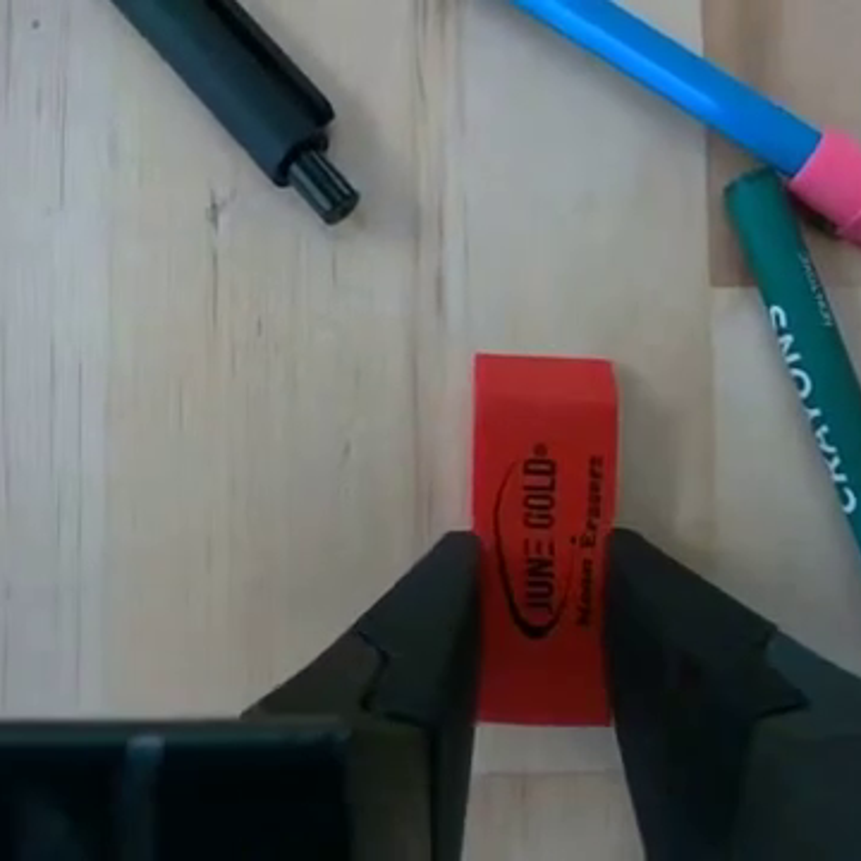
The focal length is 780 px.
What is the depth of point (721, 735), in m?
0.068
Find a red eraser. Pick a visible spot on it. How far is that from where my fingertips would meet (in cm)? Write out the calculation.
Where the fingertips would meet: pixel (548, 573), depth ≈ 11.0 cm
Red eraser: pixel (548, 405), depth ≈ 9.3 cm
Forward = object depth − fingertip depth = 9.3 − 11.0 = -1.7 cm
Right of the fingertips ≈ -0.1 cm
Down from the fingertips ≈ -2.3 cm
Distance = √(forward² + right² + down²) = √((-1.7)² + (-0.1)² + (-2.3)²) = 2.9 cm
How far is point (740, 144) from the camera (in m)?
0.096
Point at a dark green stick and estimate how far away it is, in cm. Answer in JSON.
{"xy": [845, 434], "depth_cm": 9.4}
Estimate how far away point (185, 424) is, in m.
0.097
